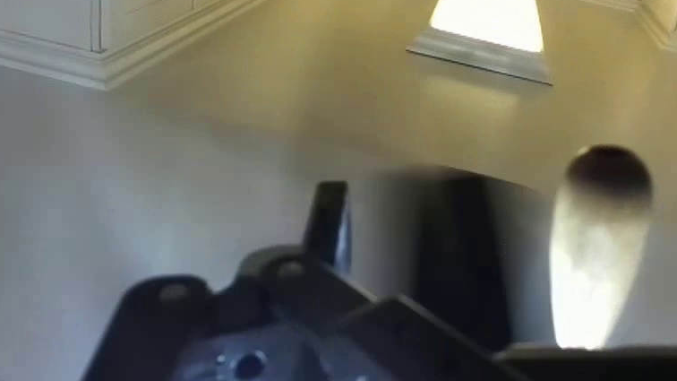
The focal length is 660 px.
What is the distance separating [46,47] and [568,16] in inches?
103.75

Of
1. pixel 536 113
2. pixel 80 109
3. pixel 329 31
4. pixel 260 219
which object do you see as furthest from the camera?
pixel 329 31

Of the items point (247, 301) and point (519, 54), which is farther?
point (519, 54)

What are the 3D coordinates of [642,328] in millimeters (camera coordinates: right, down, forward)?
(536, 244, 1128)

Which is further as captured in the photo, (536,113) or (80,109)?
(536,113)

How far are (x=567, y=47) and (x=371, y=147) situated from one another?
158.2 cm

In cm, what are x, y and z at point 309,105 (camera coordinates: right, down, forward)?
(-7.4, -22.6, 174.1)

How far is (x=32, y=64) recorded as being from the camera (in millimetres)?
1660

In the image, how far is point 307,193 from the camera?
1.347 meters

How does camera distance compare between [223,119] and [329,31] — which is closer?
[223,119]

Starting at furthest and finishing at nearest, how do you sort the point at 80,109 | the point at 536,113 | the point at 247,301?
the point at 536,113 → the point at 80,109 → the point at 247,301

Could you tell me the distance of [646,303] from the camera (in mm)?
1193

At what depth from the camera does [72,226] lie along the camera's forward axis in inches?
44.68

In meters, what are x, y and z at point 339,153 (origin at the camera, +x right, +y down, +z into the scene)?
(0.005, -0.086, 1.525)

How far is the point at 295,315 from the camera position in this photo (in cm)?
10.9

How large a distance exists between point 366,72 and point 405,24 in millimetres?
715

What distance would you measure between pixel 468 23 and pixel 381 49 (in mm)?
472

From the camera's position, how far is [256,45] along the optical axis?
6.871 ft

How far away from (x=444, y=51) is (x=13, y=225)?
5.269 ft

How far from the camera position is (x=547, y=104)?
2080 millimetres

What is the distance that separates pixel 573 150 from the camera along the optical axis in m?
1.768

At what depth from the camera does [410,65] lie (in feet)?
7.145

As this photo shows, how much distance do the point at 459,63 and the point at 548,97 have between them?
0.356 meters
